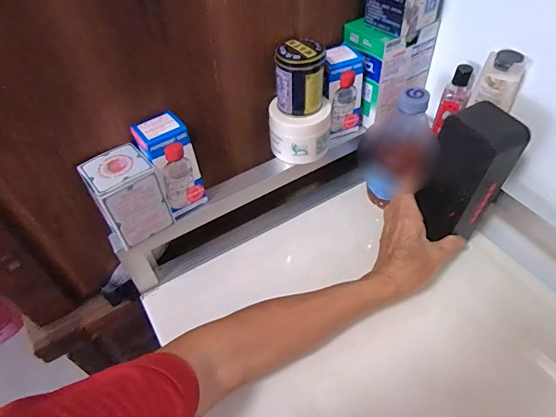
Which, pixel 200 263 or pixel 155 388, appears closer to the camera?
pixel 155 388

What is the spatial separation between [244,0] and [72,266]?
0.352 metres

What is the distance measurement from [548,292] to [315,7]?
41.8 cm

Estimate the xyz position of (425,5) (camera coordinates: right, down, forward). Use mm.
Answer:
(150, -207, 414)

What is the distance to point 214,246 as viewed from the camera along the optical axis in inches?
19.92

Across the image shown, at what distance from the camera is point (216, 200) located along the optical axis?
443 millimetres

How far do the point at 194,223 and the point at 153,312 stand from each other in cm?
11.8

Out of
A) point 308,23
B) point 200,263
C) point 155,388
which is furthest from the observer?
point 200,263

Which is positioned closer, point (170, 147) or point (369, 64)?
point (170, 147)

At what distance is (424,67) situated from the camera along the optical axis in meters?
0.475

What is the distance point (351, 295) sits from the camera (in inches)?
15.40

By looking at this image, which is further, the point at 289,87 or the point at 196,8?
the point at 289,87

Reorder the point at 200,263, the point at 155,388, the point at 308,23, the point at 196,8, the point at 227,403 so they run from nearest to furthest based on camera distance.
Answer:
the point at 155,388
the point at 196,8
the point at 227,403
the point at 308,23
the point at 200,263

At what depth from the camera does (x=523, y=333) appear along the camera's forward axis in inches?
16.92

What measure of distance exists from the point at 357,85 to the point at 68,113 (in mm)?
302

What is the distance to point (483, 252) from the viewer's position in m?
0.501

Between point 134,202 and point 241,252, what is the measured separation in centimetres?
17.3

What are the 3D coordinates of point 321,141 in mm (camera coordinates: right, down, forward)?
(49, -76, 456)

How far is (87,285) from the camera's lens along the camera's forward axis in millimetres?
496

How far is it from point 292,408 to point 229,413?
0.061 m

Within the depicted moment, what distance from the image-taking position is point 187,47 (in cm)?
36.8

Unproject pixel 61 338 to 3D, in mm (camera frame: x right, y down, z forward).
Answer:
(-277, 166, 500)

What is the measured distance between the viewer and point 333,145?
487mm
